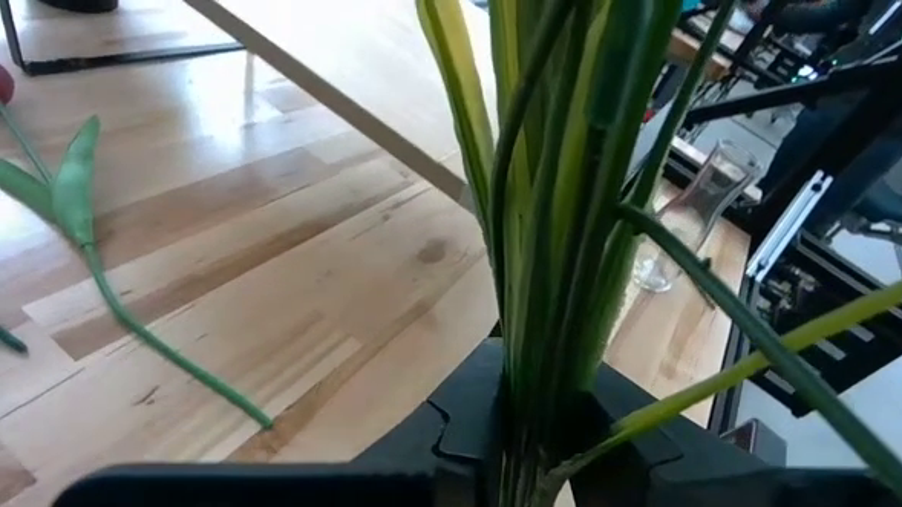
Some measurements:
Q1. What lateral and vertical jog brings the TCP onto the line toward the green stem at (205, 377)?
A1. Left by 161 millimeters / down by 82 millimeters.

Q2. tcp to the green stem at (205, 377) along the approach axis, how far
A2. Approx. 130 millimeters.

